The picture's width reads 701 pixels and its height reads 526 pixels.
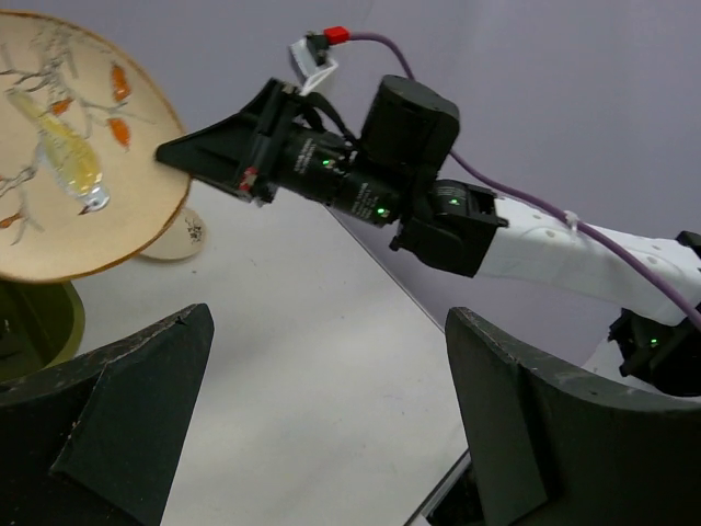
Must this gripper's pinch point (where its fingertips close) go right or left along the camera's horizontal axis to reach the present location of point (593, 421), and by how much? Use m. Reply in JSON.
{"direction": "right", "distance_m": 0.041}

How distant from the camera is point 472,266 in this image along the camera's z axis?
0.363 metres

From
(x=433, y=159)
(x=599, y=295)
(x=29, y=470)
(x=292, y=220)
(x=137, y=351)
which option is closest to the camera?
(x=29, y=470)

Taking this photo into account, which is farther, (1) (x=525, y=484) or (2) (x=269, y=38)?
(2) (x=269, y=38)

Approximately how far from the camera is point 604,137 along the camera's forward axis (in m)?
0.668

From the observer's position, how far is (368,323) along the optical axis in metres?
0.795

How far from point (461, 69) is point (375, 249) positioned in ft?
1.350

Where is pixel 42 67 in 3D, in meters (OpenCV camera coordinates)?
(-0.229, -0.152, 0.324)

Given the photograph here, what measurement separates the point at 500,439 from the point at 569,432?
33 millimetres

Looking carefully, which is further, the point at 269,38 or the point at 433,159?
the point at 269,38

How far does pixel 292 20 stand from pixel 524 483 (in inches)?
34.21

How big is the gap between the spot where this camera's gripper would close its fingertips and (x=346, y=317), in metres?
0.636

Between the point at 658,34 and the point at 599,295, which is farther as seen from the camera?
the point at 658,34

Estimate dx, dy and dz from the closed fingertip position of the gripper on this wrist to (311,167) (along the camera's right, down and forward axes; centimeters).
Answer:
(-2.0, -9.8, 20.1)

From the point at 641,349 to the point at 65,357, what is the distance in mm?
510

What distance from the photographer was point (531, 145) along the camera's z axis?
0.740m

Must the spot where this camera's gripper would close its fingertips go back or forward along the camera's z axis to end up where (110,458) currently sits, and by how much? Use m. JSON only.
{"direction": "back", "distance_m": 0.062}

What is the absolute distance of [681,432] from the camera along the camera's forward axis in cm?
4.6

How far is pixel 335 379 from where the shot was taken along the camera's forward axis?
2.208 feet

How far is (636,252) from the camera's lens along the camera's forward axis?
0.349 meters

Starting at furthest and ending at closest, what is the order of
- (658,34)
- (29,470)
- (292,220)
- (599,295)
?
(292,220), (658,34), (599,295), (29,470)

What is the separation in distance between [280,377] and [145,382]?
0.547 meters

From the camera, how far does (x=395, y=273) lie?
38.63 inches

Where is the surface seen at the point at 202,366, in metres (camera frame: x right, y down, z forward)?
(-0.047, 0.033, 0.143)

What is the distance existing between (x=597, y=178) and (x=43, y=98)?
2.411 ft

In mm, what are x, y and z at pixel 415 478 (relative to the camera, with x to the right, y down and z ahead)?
(105, 303, 614)

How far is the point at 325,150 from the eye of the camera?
13.85 inches
